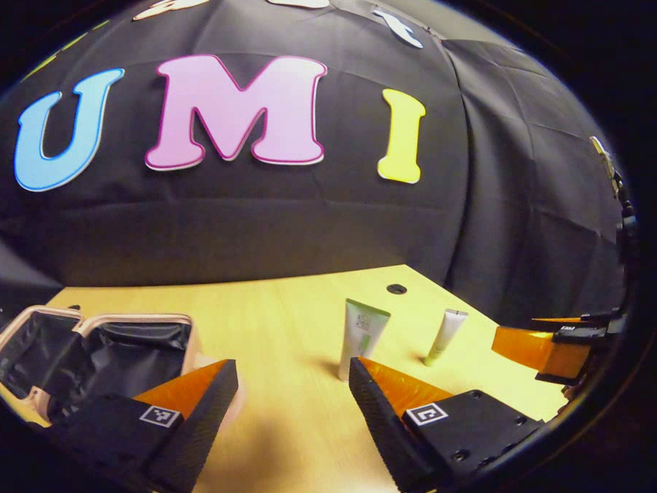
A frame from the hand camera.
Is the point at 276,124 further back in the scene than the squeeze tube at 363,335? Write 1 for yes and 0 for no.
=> 1
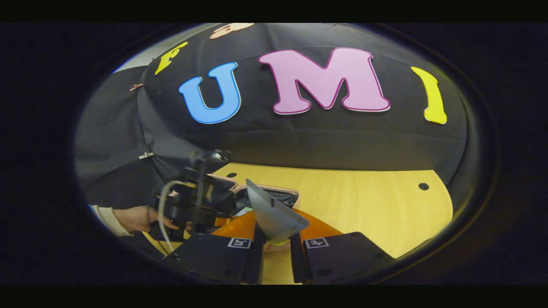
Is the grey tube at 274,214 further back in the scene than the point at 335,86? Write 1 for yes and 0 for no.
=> 0
